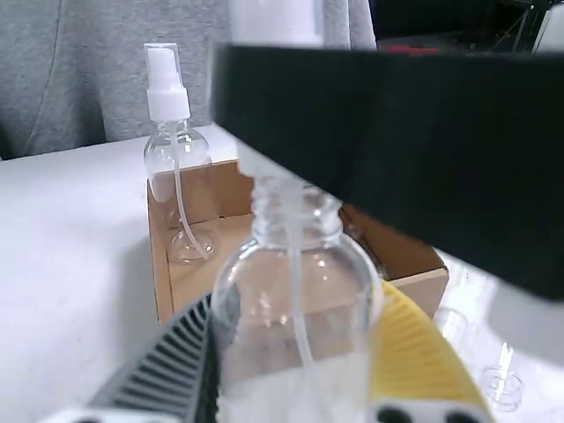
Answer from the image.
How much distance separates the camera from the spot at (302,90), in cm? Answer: About 6.5 cm
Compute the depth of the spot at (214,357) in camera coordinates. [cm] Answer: About 9.6 cm
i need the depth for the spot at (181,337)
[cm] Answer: About 9.3 cm
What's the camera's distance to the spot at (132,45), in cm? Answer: About 41.8 cm
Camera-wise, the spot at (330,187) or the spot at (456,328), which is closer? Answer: The spot at (330,187)
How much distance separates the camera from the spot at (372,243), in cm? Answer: About 30.9 cm
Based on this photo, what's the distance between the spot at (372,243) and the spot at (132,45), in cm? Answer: About 32.1 cm
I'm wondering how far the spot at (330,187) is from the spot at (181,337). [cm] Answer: About 5.2 cm
